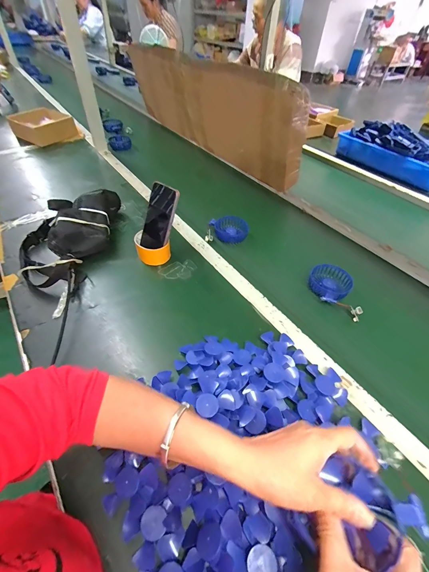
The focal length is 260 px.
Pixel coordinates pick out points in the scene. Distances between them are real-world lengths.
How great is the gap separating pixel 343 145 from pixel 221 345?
1.01 meters

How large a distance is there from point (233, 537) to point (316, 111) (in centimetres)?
156.5

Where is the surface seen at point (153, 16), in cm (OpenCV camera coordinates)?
(-44.0, -194.4, 190.1)

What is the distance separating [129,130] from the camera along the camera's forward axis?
1175 millimetres

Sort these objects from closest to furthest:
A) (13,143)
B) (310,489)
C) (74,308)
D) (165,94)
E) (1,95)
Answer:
(310,489) → (74,308) → (13,143) → (165,94) → (1,95)

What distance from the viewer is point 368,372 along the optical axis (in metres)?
0.76

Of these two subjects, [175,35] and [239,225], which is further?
[175,35]

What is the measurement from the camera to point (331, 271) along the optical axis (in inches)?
23.30

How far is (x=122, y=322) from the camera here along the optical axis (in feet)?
1.70

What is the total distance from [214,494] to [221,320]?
0.29 m

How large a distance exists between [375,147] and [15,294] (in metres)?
1.20

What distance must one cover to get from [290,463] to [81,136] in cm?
129.1

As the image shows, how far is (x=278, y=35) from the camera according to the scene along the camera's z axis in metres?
1.39

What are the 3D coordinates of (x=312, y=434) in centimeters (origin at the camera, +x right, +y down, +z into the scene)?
(9.6, 14.6, 25.7)

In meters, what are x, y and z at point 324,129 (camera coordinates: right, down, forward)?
(0.505, -0.719, 1.207)

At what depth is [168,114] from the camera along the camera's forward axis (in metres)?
1.31

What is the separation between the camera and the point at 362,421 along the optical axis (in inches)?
15.27

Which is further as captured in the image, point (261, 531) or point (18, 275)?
point (18, 275)

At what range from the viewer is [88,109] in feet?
2.71

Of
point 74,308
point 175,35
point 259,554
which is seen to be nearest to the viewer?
point 259,554

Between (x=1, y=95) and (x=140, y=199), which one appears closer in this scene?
(x=140, y=199)

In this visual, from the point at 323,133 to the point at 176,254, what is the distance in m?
1.03

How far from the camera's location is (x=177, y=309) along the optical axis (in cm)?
56.0
